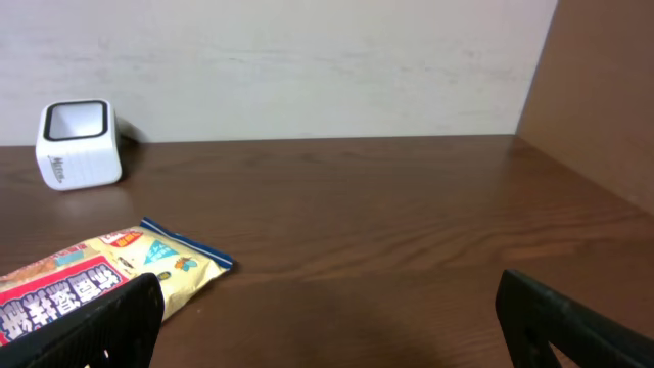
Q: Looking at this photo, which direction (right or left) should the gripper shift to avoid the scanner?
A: Right
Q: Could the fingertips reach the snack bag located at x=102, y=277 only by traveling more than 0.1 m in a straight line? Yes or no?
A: Yes
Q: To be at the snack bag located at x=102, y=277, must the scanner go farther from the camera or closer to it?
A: Closer
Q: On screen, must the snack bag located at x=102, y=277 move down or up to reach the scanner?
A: Up
